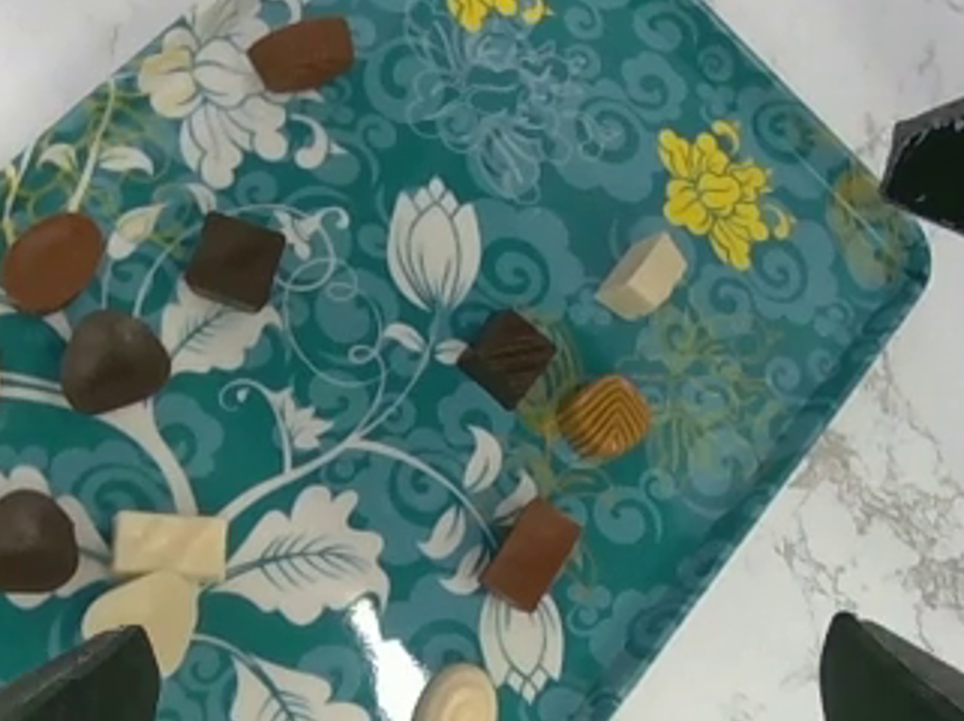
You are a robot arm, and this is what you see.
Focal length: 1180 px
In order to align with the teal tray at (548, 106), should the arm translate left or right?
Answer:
right
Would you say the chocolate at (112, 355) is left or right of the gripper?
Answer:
left
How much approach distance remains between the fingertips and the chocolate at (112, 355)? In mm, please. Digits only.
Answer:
185
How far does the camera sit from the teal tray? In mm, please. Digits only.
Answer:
445
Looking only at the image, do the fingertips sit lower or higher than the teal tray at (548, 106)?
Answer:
lower
